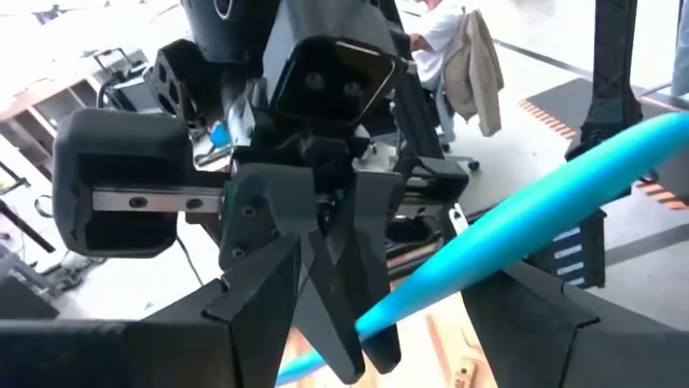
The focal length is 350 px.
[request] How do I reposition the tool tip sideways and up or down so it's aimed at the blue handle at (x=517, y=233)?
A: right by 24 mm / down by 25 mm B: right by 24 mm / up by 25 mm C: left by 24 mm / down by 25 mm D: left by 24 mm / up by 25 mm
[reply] B
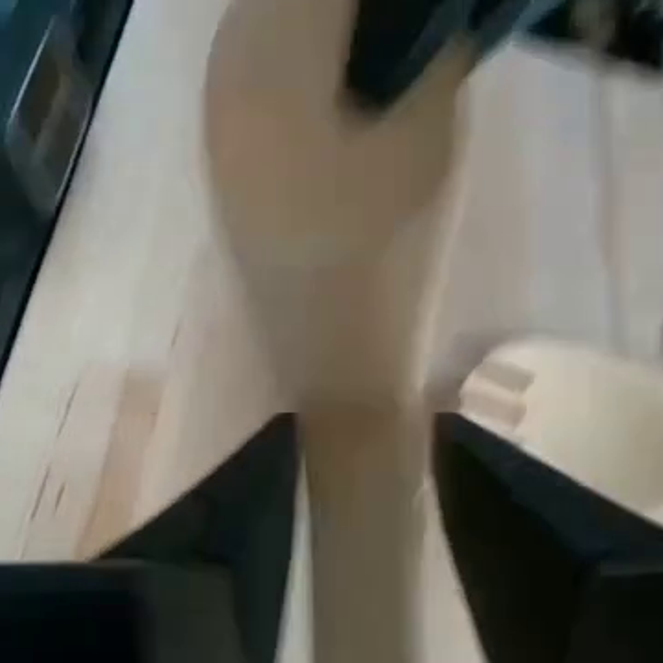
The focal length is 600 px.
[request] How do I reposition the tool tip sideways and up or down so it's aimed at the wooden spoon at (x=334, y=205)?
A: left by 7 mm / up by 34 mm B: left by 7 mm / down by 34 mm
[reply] A
